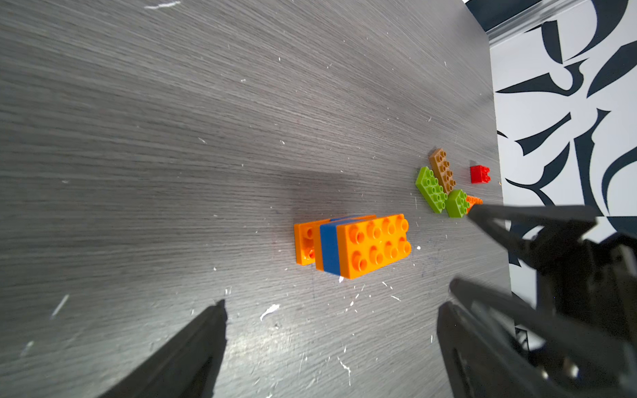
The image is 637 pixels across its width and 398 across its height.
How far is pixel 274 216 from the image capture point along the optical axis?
0.190 metres

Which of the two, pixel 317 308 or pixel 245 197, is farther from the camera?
pixel 317 308

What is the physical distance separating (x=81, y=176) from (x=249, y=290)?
0.384ft

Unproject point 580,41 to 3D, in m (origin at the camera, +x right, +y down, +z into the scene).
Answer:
(0.634, -0.356, 0.518)

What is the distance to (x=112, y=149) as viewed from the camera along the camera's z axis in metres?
0.135

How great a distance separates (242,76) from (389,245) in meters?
0.167

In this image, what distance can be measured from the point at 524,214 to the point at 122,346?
0.279 meters

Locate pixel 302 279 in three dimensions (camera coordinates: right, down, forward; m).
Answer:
(-0.014, 0.065, 0.202)

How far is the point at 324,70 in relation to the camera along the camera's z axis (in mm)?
235

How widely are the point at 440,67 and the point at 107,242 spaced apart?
498 millimetres

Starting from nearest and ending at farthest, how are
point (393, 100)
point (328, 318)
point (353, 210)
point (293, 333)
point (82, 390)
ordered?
point (82, 390), point (293, 333), point (328, 318), point (353, 210), point (393, 100)

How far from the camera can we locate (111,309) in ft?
0.430

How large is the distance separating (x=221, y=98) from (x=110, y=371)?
0.167 m

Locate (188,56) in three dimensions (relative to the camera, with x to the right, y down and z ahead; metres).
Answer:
(-0.091, -0.094, 0.161)

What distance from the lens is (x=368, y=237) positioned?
0.491 ft

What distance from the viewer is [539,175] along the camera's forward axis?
0.563m

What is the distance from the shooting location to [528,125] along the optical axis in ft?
1.905

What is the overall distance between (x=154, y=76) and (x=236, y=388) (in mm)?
204

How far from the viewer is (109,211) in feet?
0.435

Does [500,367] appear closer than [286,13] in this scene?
Yes

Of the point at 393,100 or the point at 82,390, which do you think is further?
the point at 393,100

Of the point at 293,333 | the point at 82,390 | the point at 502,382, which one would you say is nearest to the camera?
the point at 502,382

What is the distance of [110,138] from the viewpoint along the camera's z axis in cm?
13.5
